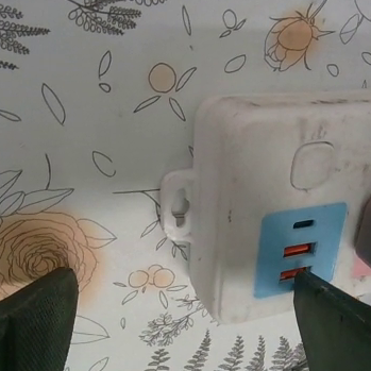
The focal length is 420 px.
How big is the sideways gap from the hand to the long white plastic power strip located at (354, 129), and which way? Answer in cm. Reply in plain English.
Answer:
I need to move sideways to line up with the long white plastic power strip located at (354, 129), and the move is 5.3 cm right.
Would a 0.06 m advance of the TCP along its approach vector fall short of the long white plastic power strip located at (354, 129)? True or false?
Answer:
False
